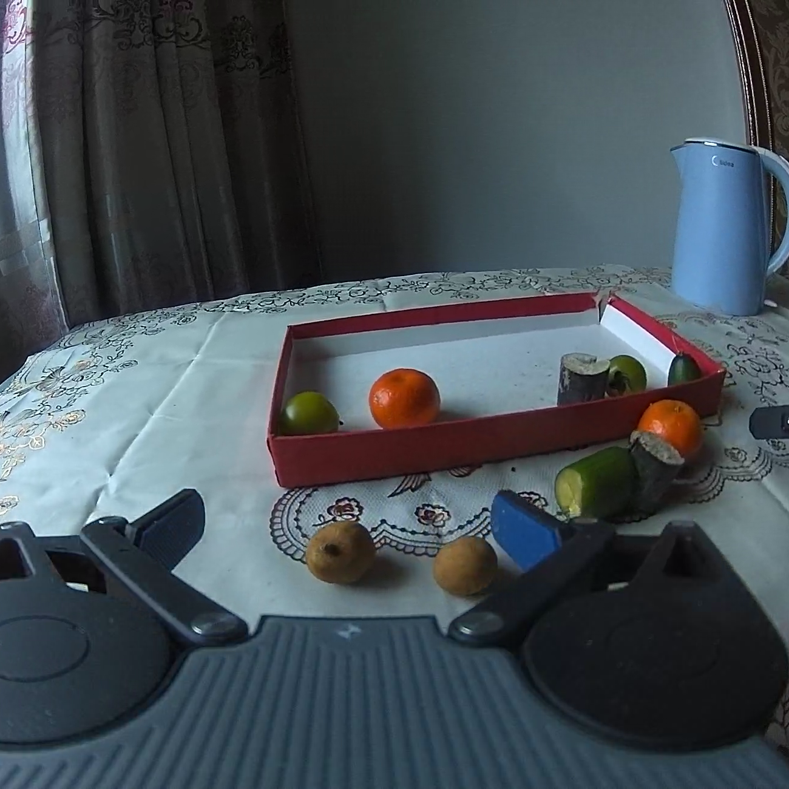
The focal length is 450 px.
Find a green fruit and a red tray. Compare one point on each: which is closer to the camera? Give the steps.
Green fruit: pixel (309, 413), depth ≈ 26.5 cm
Red tray: pixel (484, 434), depth ≈ 23.6 cm
Comparison: 23.6 < 26.5
Closer: red tray
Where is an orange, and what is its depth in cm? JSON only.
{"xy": [670, 426], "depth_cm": 20.6}
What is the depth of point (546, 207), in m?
1.01
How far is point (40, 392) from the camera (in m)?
0.41
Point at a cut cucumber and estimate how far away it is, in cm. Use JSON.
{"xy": [596, 483], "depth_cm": 18.2}
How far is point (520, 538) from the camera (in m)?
0.12
